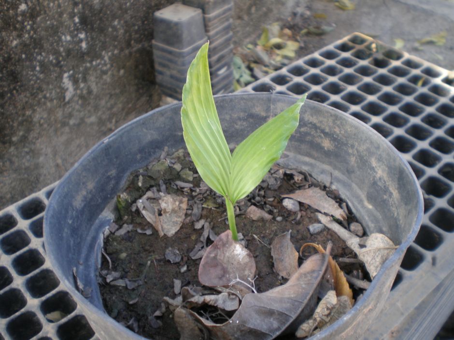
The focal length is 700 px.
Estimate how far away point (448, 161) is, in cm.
63.8
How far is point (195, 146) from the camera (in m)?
0.452
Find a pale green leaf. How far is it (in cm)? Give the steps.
Position in the image: (204, 127)
Endpoints: (198, 51), (217, 192)
Span in the image = sqrt((217 - 198)^2 + (192 - 51)^2) = 142 px
Actual span ≈ 9.2 cm
Distance from the camera = focal length * actual span / span in the image = 700 * 9.2 / 142 = 45.4 cm
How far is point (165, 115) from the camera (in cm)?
52.7
